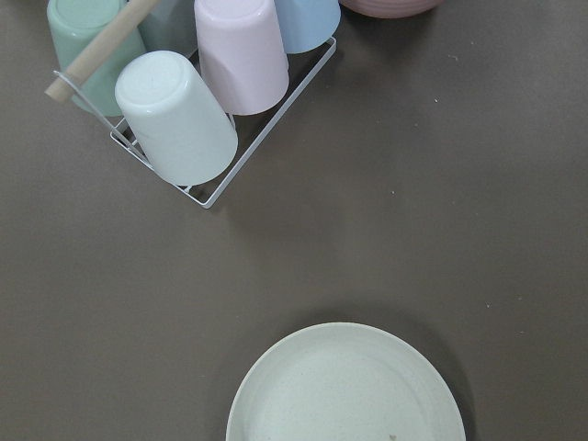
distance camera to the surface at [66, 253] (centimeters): 43.3
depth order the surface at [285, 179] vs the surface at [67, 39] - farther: surface at [285, 179]
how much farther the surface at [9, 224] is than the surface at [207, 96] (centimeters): 13.7
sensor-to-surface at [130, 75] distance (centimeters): 28.7
